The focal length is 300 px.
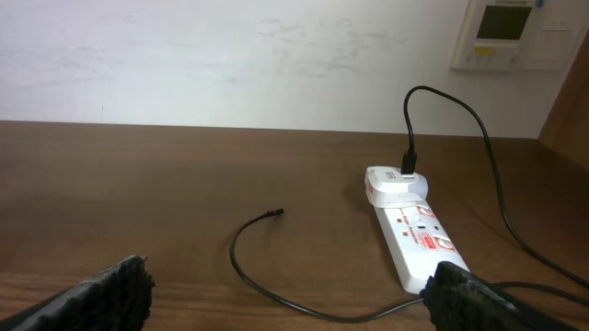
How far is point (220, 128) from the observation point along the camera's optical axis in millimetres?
619

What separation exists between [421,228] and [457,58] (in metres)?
0.380

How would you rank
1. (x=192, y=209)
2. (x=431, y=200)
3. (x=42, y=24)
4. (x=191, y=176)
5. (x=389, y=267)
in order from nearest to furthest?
(x=389, y=267) < (x=192, y=209) < (x=431, y=200) < (x=191, y=176) < (x=42, y=24)

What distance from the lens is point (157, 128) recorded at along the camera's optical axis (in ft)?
1.985

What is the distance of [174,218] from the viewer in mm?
370

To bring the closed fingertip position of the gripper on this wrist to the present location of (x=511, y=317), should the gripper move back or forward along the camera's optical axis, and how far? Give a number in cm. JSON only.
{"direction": "back", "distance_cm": 3.3}

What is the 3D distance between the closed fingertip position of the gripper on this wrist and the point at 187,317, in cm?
21.1

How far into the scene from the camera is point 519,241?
1.163ft

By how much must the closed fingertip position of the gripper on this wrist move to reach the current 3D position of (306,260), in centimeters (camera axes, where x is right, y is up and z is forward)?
(1.5, -6.8, 22.6)

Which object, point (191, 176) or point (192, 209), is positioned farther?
point (191, 176)

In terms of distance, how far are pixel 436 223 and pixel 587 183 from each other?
35.4 centimetres

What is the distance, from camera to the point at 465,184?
0.469 metres

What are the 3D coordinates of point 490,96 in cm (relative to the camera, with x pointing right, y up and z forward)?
(39.9, 13.8, 59.6)

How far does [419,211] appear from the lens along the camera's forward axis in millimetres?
357

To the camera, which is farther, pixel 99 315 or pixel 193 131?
pixel 193 131

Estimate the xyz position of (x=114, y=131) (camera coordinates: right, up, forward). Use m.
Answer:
(-0.346, 0.064, 0.579)

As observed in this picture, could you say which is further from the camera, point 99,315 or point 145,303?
point 145,303

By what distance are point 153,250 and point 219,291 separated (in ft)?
0.315

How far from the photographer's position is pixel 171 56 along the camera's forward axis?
1.804 ft

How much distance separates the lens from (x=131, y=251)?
0.321 m

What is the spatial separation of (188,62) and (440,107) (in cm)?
50.4

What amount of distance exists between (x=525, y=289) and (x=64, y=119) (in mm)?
796

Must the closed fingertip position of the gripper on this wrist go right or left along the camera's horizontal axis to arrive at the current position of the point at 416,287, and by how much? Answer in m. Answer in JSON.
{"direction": "right", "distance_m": 0.119}

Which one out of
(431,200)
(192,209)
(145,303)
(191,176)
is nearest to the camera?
(145,303)

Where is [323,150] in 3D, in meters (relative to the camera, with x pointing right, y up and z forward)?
(0.058, 0.026, 0.550)

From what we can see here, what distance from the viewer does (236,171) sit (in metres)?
0.473

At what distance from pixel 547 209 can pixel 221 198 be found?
46.0 cm
